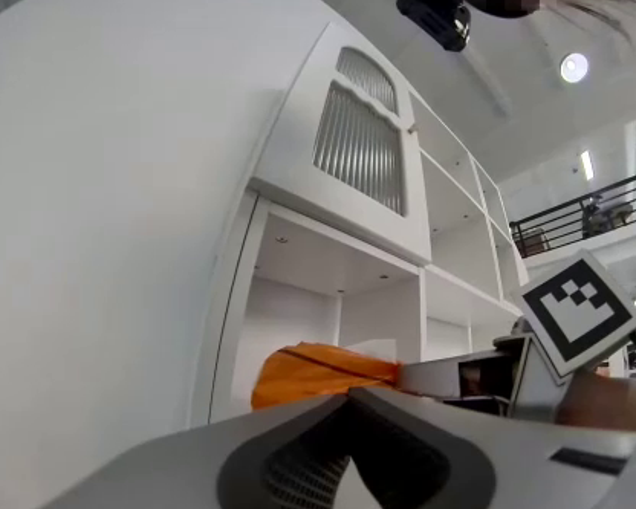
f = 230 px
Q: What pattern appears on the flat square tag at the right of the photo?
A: A black and white blocky pattern
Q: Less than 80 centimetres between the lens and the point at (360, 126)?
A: yep
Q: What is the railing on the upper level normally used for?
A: Preventing people from falling
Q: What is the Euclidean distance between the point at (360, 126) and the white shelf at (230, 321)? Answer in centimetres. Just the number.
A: 34.0
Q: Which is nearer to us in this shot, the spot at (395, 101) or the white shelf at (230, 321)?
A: white shelf at (230, 321)
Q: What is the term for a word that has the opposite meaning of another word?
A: An antonym
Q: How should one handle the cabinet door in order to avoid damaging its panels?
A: Move it gently, without striking the panels
